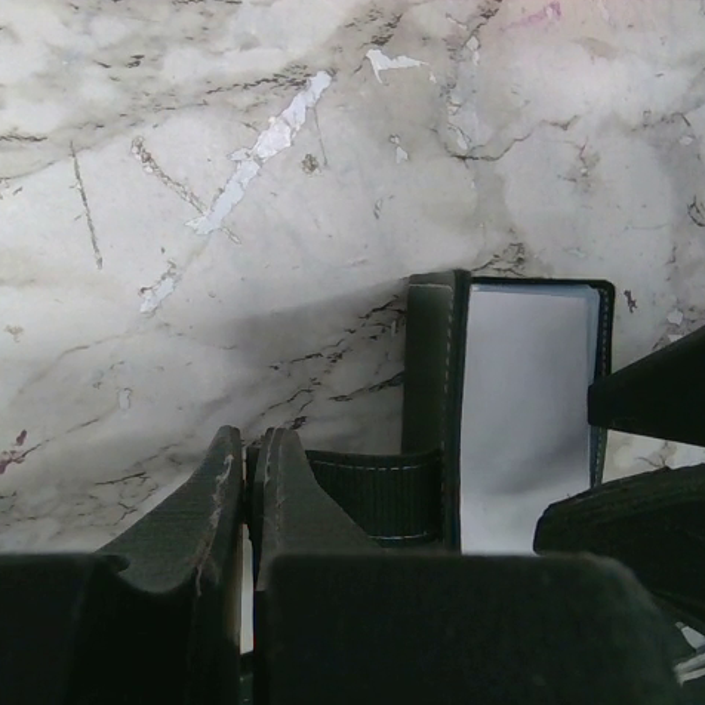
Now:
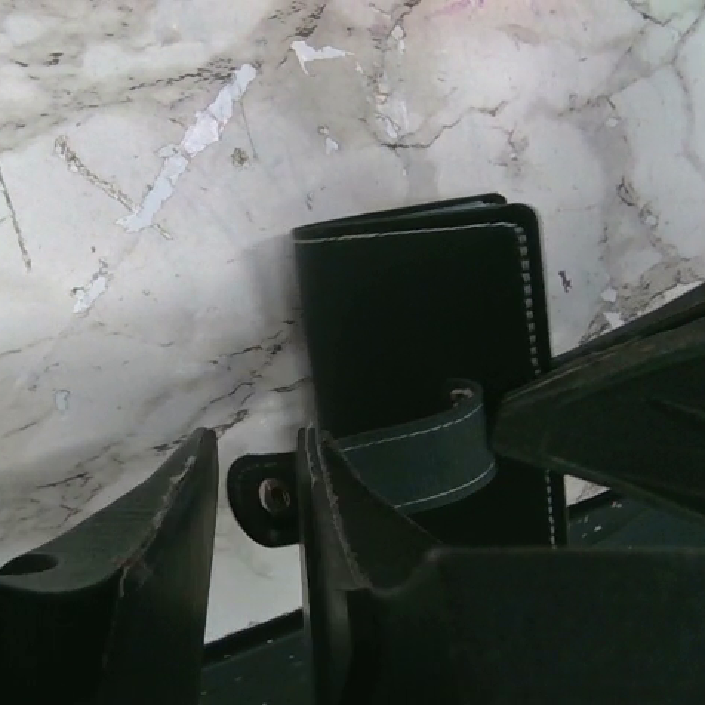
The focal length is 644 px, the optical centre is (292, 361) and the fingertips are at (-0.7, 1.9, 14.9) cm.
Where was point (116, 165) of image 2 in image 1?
[189, 167]
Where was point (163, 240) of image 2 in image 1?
[231, 244]
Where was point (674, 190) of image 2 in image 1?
out of view
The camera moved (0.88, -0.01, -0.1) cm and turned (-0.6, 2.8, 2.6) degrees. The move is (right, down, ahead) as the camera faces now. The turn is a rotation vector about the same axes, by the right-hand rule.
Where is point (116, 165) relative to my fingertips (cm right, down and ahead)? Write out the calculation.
Match in image 1: (189, 167)
Lens distortion: small
Without the rotation = (189, 167) rotated by (0.6, -2.8, -2.6) degrees = (147, 163)
Shift in x = 147 - 116 = 31 px
Pixels from centre = 147 - 292 = -145 px
Depth = (focal length · move right - pixels from centre · move ahead) / shift = (644 · 0.88 - (-145) · (-0.1)) / 31 = (566.72 - 14.5) / 31 = 552.22 / 31 = 17.8 cm
Right of the camera = (x - centre x) · depth / focal length = (116 - 292) · 17.8 / 644 = -4.9 cm
Down from the camera = (y - centre y) · depth / focal length = (165 - 361) · 17.8 / 644 = -5.4 cm
Offset = (right, down, depth) - fingertips = (-4.9, -5.4, 17.8) - (-0.7, 1.9, 14.9) = (-4.2, -7.3, 2.9) cm
Between the fingers? no
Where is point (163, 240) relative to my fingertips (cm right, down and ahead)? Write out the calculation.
Match in image 1: (231, 244)
Lens distortion: small
Without the rotation = (231, 244) rotated by (0.6, -2.8, -2.6) degrees = (193, 240)
Shift in x = 193 - 163 = 30 px
Pixels from centre = 193 - 292 = -99 px
Depth = (focal length · move right - pixels from centre · move ahead) / shift = (644 · 0.88 - (-99) · (-0.1)) / 30 = (566.72 - 9.9) / 30 = 556.82 / 30 = 18.6 cm
Right of the camera = (x - centre x) · depth / focal length = (163 - 292) · 18.6 / 644 = -3.7 cm
Down from the camera = (y - centre y) · depth / focal length = (240 - 361) · 18.6 / 644 = -3.5 cm
Offset = (right, down, depth) - fingertips = (-3.7, -3.5, 18.6) - (-0.7, 1.9, 14.9) = (-3.0, -5.4, 3.7) cm
Between the fingers? no
